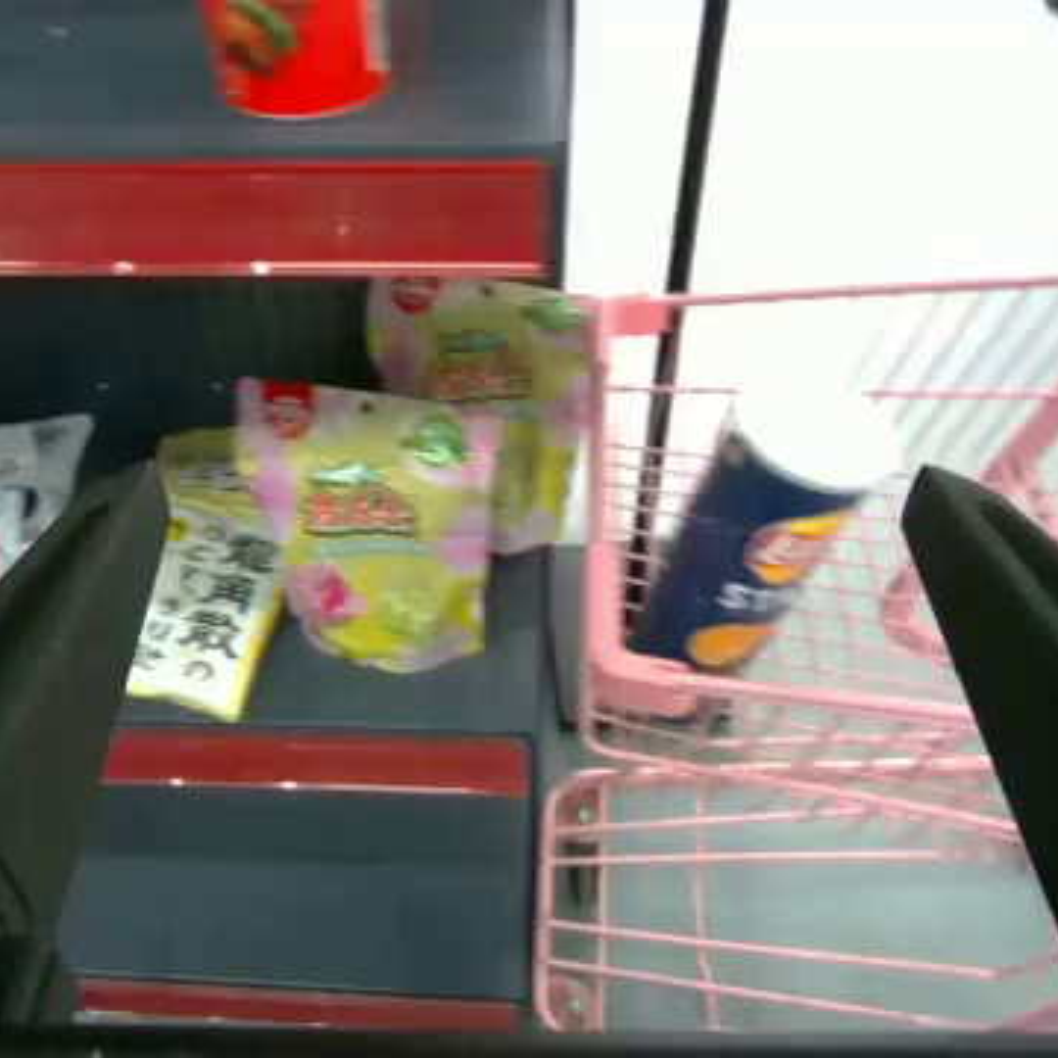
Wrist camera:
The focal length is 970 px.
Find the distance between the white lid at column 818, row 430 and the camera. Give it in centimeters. 41.1 centimeters.
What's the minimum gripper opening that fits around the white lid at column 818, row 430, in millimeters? 70 millimeters.
